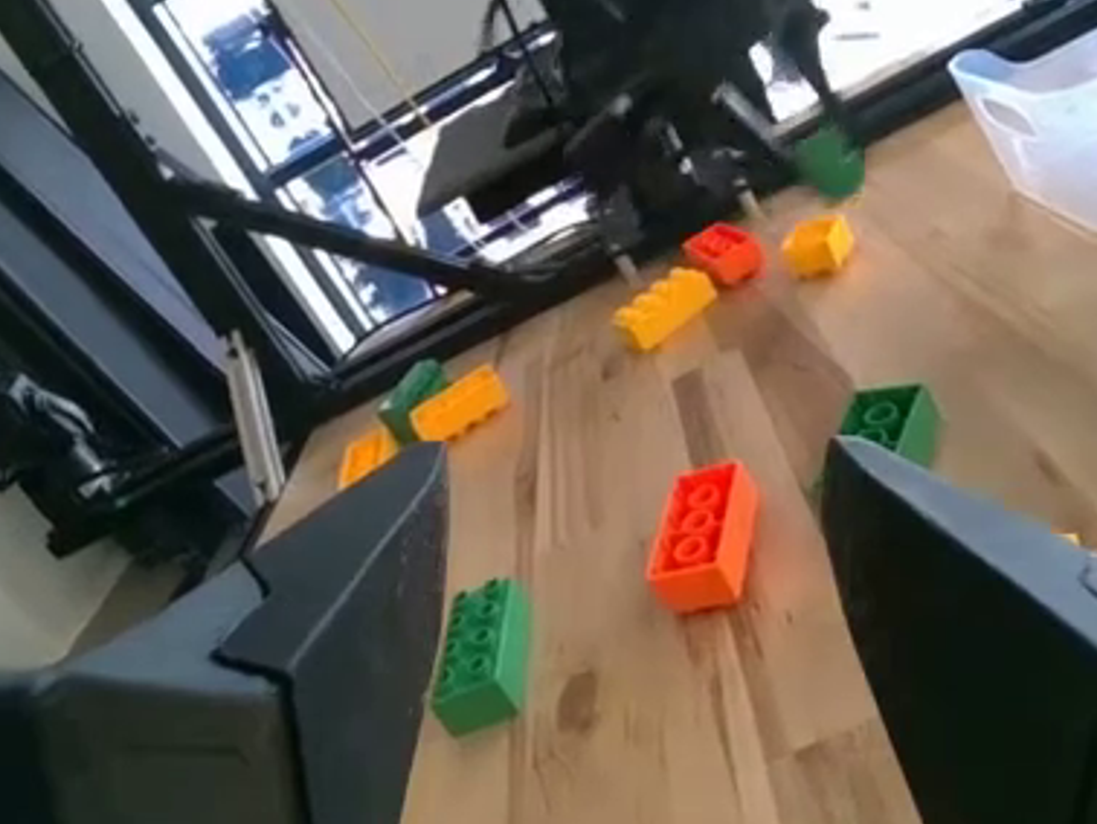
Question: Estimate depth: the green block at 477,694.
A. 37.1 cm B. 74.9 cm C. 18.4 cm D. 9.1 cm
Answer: A

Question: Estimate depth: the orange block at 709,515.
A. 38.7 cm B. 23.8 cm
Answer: A

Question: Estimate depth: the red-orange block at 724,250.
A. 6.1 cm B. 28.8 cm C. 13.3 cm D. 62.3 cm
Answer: D

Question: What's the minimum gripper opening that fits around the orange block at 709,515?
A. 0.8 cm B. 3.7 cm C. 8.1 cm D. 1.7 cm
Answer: B

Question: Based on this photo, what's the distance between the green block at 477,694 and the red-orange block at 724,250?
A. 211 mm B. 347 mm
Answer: B

